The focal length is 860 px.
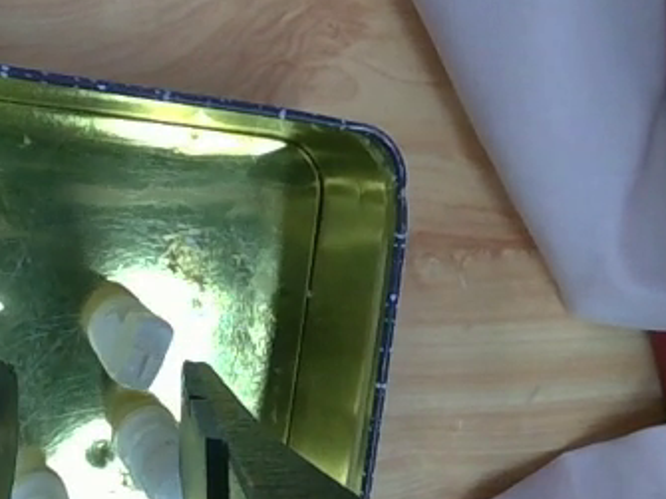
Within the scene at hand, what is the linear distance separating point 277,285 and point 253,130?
1.57 inches

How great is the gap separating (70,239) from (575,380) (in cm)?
14.4

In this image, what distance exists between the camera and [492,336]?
24.6 centimetres

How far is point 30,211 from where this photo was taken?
0.20 m

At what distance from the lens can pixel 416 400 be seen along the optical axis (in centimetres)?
23.9

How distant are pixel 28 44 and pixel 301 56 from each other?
0.224 ft

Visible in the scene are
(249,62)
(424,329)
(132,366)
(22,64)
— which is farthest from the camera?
(424,329)

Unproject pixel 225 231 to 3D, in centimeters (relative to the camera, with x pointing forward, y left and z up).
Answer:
(21.4, 2.7, 0.4)

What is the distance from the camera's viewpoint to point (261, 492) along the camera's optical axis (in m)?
0.09

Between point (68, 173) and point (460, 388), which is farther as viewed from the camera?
point (460, 388)

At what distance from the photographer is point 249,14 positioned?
0.22m

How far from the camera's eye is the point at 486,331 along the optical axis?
245mm

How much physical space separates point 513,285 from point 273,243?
69 mm

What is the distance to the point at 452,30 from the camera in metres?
0.22

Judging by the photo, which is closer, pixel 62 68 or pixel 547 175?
pixel 62 68

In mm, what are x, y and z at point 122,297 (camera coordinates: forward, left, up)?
(197, 49, -11)

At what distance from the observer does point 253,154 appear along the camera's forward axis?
8.47 inches

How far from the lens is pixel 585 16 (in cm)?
21.2

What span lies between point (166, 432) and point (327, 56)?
0.338 feet

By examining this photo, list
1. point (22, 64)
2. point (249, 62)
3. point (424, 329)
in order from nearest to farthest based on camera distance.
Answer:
1. point (22, 64)
2. point (249, 62)
3. point (424, 329)

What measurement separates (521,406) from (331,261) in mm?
73

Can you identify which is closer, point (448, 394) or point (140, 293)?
point (140, 293)

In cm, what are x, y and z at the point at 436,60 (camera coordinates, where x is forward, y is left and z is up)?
(23.4, -2.5, 4.9)
